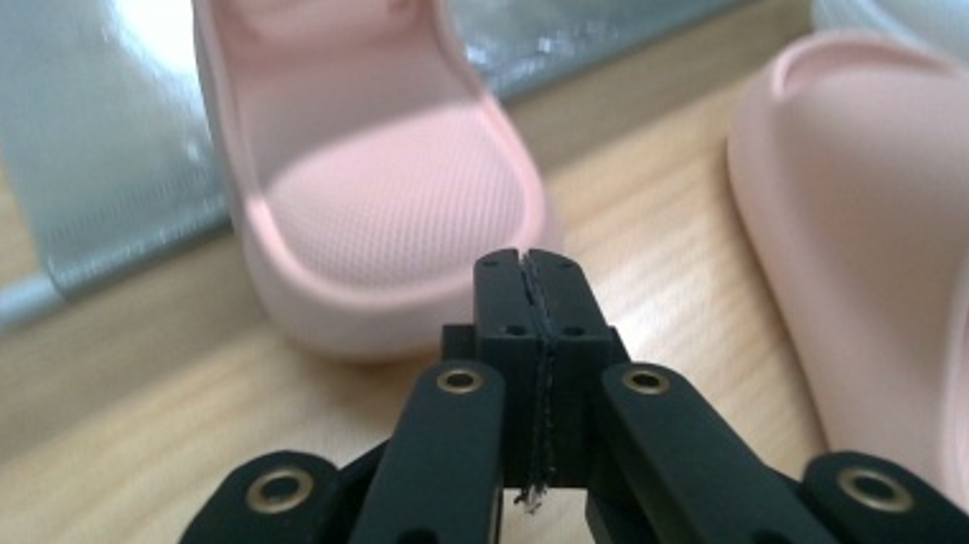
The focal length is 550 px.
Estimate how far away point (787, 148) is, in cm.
18.0
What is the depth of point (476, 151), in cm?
15.9
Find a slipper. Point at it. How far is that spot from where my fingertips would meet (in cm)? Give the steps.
Where the fingertips would meet: pixel (510, 281), depth ≈ 10.8 cm
Slipper: pixel (385, 186), depth ≈ 15.0 cm
Ahead = object depth − fingertip depth = 15.0 − 10.8 = 4.2 cm
Right of the fingertips ≈ -3.2 cm
Down from the fingertips ≈ -2.8 cm
Distance = √(ahead² + right² + down²) = √(4.2² + (-3.2)² + (-2.8)²) = 6.0 cm
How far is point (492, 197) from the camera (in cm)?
14.6
